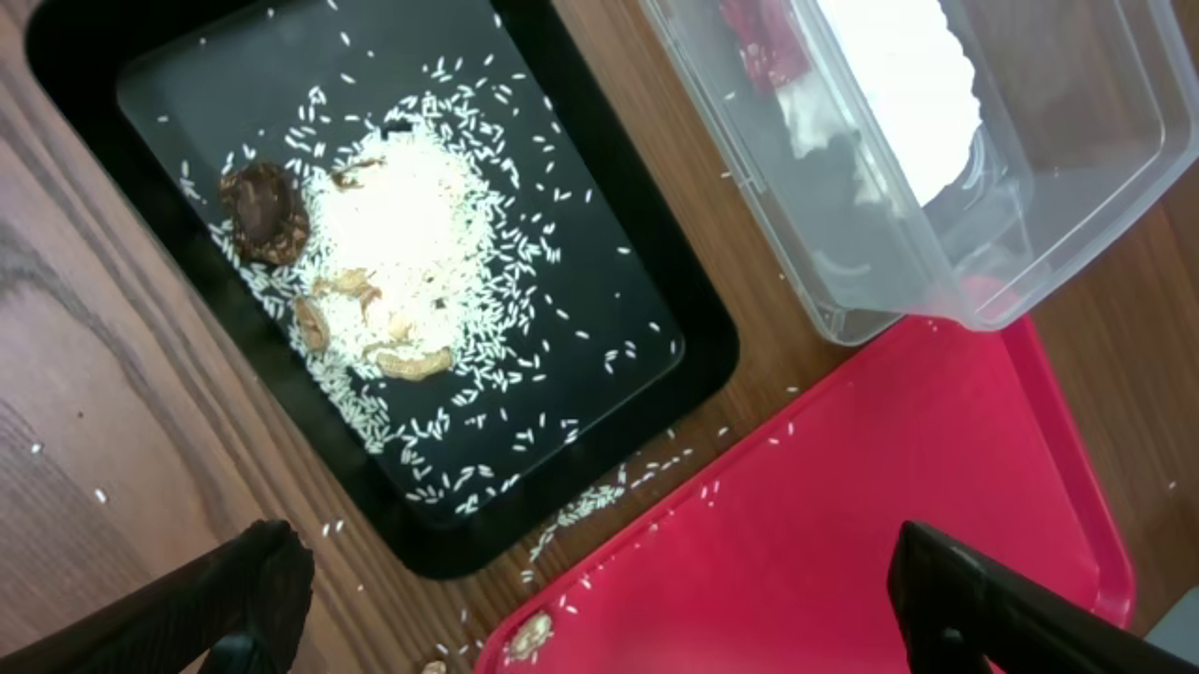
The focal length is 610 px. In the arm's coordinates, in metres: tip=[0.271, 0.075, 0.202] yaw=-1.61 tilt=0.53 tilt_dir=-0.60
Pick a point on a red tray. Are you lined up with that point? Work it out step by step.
Red tray: pixel (735, 586)
Going straight down, the gripper lands at: (466, 399)
Error right in the image: about 0.152 m
Error up in the image: about -0.111 m
Image right, in the arm's axes = (cos(yaw), sin(yaw)) = (cos(-1.61), sin(-1.61)) = (-0.039, -0.999)
Image up, in the arm's axes = (-sin(yaw), cos(yaw)) = (0.999, -0.039)
Move = error right * image right + error up * image up = 0.152 * (-0.039, -0.999) + (-0.111) * (0.999, -0.039) = (-0.117, -0.148) m
New position = tip + move = (0.271, 0.075) + (-0.117, -0.148) = (0.154, -0.073) m
Length of the move = sqrt((-0.117)^2 + (-0.148)^2) = 0.189 m
Lined up (within 0.02 m)? 0.189 >= 0.02, so no
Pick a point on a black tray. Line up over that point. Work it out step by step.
Black tray: pixel (135, 36)
Going straight down, the gripper lands at: (466, 399)
Error right in the image: about -0.136 m
Error up in the image: about 0.152 m
Image right, in the arm's axes = (cos(yaw), sin(yaw)) = (cos(-1.61), sin(-1.61)) = (-0.039, -0.999)
Image up, in the arm's axes = (-sin(yaw), cos(yaw)) = (0.999, -0.039)
Move = error right * image right + error up * image up = -0.136 * (-0.039, -0.999) + 0.152 * (0.999, -0.039) = (0.157, 0.130) m
New position = tip + move = (0.271, 0.075) + (0.157, 0.130) = (0.428, 0.205) m
Length of the move = sqrt(0.157^2 + 0.130^2) = 0.204 m
Lined up to begin with (within 0.02 m)? 0.204 >= 0.02, so no
